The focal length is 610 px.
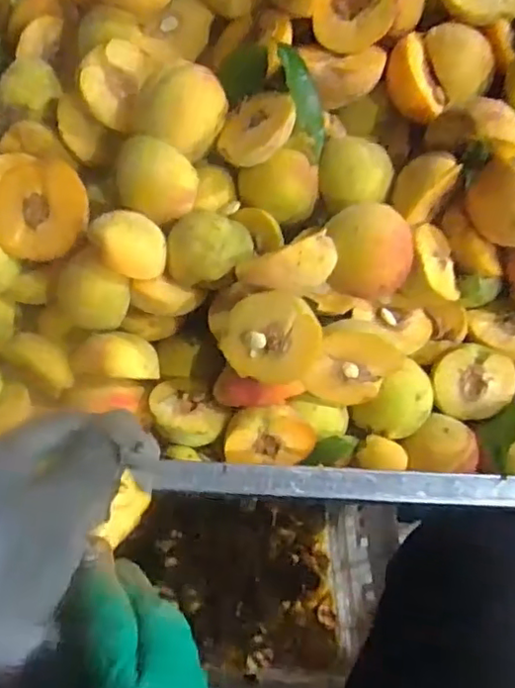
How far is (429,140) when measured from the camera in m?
0.462

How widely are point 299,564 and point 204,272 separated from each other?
48.4 cm

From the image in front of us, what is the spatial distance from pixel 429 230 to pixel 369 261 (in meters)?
0.077

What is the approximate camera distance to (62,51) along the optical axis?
0.537m

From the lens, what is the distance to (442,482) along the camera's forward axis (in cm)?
41.2

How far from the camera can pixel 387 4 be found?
45.0 centimetres

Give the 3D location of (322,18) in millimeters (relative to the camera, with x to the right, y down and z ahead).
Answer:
(46, -234, 457)

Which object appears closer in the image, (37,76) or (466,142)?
(466,142)

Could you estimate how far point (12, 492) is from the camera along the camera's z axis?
267 mm

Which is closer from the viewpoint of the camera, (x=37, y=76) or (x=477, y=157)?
(x=477, y=157)

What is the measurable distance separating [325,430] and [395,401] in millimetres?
55

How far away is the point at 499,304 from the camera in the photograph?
0.511m

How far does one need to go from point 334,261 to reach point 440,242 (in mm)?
109

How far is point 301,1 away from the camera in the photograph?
1.440ft

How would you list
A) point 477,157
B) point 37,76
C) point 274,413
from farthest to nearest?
point 37,76 > point 477,157 > point 274,413

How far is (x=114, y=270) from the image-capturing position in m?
0.412

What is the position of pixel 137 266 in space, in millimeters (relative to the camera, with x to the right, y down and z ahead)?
(-82, -52, 413)

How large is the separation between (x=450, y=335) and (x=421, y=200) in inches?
4.18

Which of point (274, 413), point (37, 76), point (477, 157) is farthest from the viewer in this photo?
point (37, 76)

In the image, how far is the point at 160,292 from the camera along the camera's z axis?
1.401 ft

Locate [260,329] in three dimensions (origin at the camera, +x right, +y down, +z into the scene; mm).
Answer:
(1, -9, 398)

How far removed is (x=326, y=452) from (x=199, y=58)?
0.324 metres
